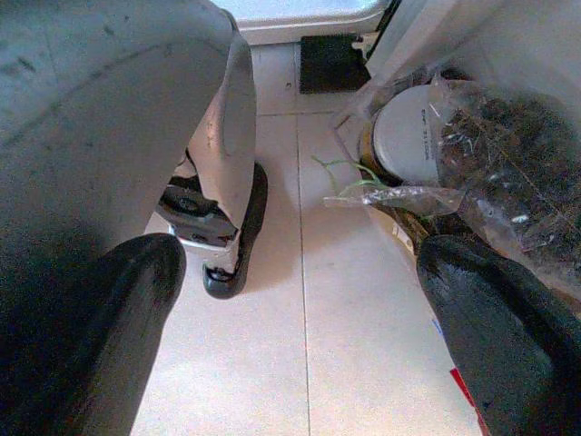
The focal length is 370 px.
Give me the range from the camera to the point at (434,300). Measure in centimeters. 9.5 centimeters
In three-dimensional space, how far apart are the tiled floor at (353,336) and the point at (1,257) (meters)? 0.529 meters
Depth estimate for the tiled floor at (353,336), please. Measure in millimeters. 547 millimeters
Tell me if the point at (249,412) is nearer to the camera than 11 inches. Nope
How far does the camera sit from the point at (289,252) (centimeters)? 57.1 centimeters
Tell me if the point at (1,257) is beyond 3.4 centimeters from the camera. Yep
